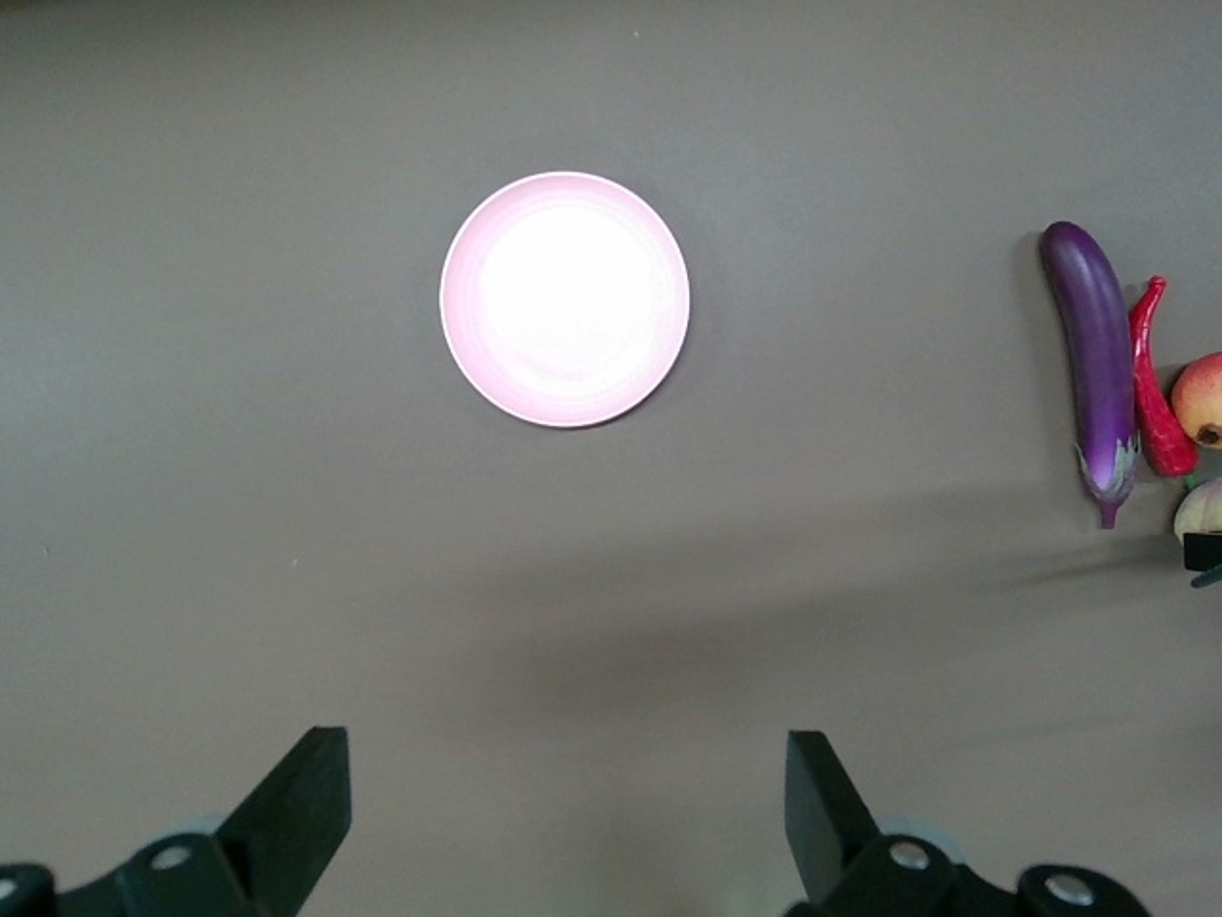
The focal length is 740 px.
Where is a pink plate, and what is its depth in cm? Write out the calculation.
Location: (566, 276)
Endpoints: (565, 172), (565, 426)
Size in pixels = 426 - 172 = 254 px
Physical size ≈ 19.9 cm
Depth = focal length × physical size / size in pixels = 740 × 19.9 / 254 = 58.0 cm
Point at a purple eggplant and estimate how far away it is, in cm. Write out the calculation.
Location: (1083, 281)
Endpoints: (1072, 225), (1124, 499)
Size in pixels = √((1124 - 1072)² + (499 - 225)²) = 279 px
Physical size ≈ 21.9 cm
Depth = focal length × physical size / size in pixels = 740 × 21.9 / 279 = 58.1 cm
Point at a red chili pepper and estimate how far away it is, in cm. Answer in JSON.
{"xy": [1169, 449], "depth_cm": 57.5}
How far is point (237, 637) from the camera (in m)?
0.654
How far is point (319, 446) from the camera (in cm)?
62.9
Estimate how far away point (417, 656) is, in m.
0.651
